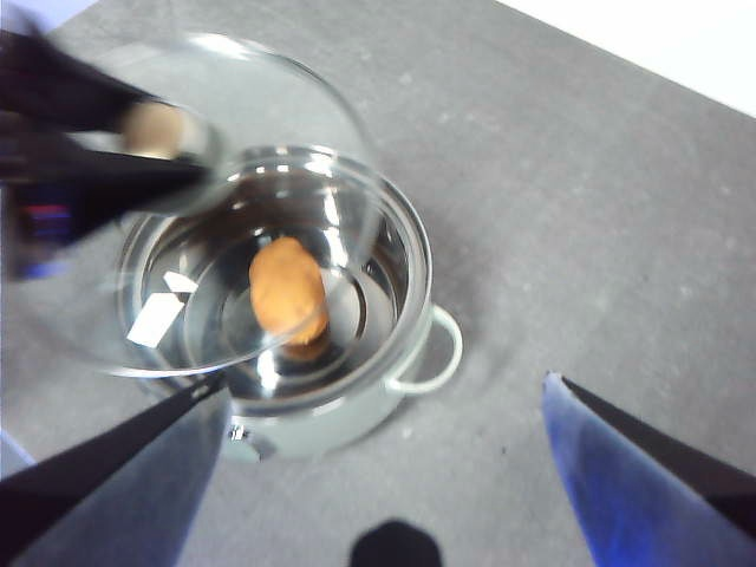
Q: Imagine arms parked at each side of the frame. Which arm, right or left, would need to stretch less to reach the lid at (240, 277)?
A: left
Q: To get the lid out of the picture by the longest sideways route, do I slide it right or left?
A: right
